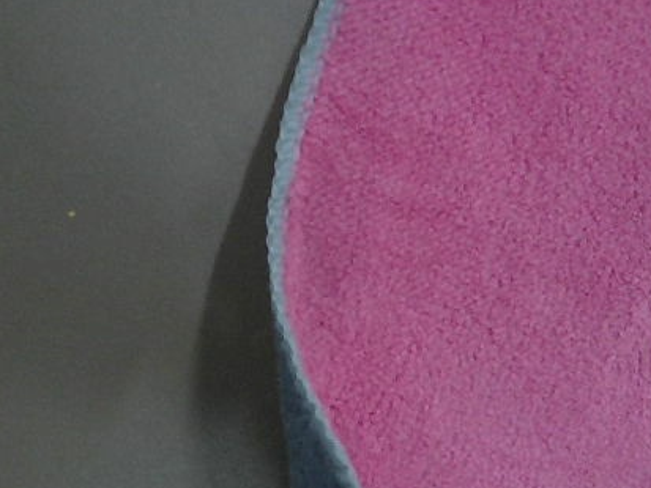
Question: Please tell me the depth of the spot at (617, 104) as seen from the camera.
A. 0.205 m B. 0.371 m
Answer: A. 0.205 m

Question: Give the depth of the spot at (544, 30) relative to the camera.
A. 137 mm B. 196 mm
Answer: B. 196 mm

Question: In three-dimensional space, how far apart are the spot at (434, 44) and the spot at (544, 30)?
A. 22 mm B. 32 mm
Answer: B. 32 mm

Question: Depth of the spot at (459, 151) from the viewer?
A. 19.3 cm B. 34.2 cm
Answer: A. 19.3 cm

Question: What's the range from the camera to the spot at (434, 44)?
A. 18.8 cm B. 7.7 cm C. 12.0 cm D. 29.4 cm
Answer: A. 18.8 cm

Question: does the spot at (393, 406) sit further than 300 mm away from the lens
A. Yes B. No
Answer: B. No

